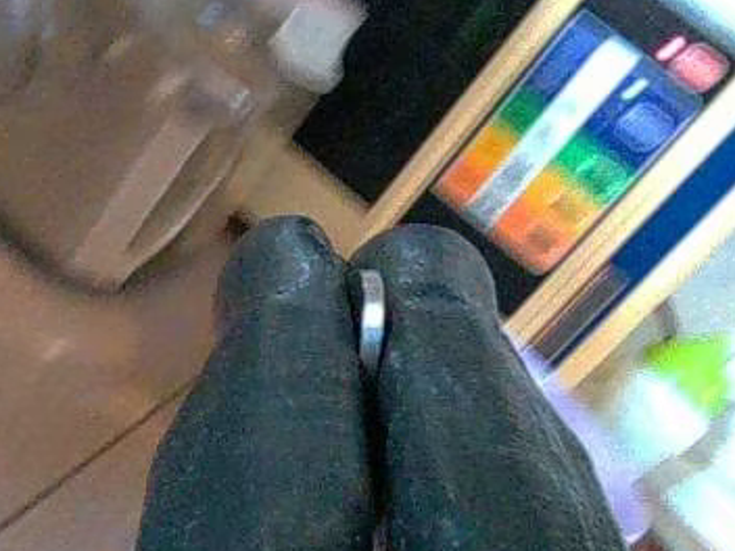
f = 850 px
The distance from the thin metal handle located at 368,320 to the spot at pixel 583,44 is 33.3 centimeters.
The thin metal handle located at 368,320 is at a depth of 8.1 centimeters.
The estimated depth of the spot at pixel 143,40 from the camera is 27.8 centimeters.
